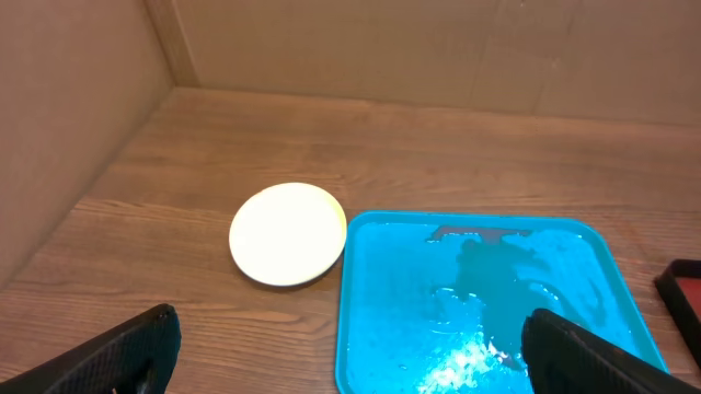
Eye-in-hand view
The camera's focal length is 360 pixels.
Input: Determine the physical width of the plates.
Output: It measures about 18.8 cm.
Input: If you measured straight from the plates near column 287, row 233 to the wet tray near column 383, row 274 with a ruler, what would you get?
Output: 17.3 cm
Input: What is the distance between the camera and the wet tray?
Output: 54.4 cm.
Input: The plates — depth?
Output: 59.3 cm, roughly.
